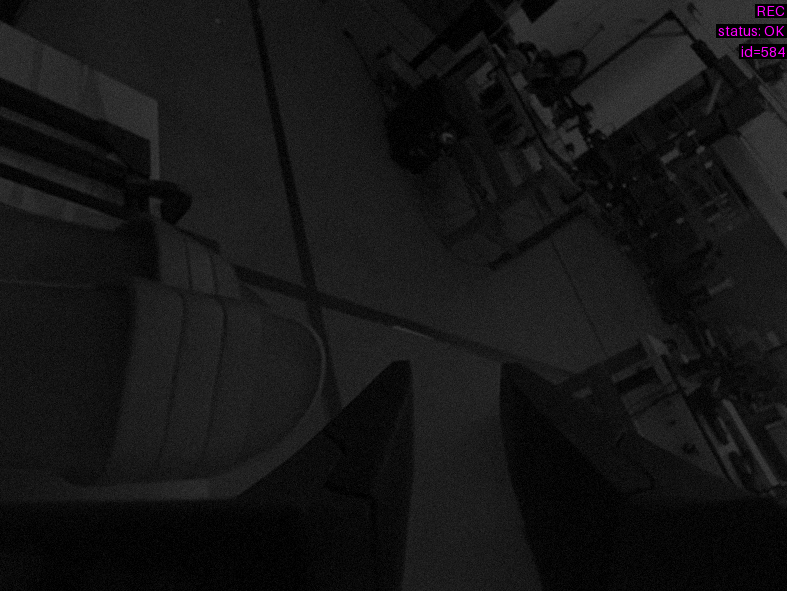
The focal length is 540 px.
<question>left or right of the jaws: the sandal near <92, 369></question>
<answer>From what I can see, left.</answer>
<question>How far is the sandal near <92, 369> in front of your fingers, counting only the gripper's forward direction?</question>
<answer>Looks like 13.5 cm.</answer>
